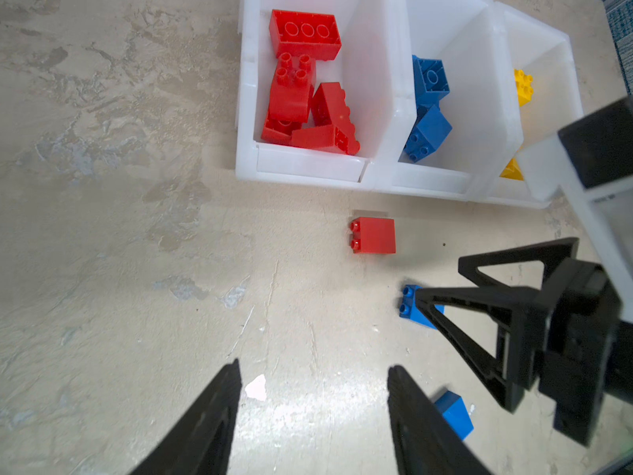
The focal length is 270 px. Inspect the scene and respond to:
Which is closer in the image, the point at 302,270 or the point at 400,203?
the point at 302,270

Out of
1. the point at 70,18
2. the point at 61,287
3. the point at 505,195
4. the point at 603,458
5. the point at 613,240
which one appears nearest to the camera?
the point at 613,240

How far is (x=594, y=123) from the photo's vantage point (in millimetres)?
116

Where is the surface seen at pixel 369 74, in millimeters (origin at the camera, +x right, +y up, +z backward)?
(46, 133, -229)

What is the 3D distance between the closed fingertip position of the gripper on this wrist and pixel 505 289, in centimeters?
12.4

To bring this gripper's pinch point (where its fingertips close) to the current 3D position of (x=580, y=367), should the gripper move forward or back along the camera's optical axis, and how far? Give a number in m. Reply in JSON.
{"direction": "forward", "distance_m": 0.028}

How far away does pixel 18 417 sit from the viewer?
0.542 feet

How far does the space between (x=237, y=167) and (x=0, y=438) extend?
0.694 feet

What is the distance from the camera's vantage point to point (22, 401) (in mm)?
167

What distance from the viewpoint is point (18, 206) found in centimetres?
17.8

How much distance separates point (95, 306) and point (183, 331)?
0.060 m

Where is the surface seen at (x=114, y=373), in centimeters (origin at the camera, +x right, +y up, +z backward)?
(-13.9, -8.7, -18.4)

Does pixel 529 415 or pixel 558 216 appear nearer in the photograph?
pixel 529 415

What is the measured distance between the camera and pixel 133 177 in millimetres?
204

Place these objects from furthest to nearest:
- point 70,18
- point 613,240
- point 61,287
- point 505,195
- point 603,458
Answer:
point 603,458, point 505,195, point 70,18, point 61,287, point 613,240

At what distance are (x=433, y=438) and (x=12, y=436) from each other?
24.4 cm

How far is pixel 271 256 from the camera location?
0.232 metres

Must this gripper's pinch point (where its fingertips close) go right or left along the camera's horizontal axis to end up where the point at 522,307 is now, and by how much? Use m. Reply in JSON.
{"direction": "right", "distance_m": 0.103}

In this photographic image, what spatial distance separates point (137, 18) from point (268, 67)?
0.113 m

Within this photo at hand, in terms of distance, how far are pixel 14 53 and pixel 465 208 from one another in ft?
1.407

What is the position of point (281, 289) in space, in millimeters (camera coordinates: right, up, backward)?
(-31, -42, -230)

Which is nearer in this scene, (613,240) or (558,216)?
(613,240)

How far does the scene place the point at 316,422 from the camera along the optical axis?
8.87 inches

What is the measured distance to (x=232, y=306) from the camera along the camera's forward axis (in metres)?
0.216

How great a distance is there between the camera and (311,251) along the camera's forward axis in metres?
0.245

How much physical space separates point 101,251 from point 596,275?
0.310 m

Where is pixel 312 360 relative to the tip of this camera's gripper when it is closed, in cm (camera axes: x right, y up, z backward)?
(-0.2, -5.0, -13.6)
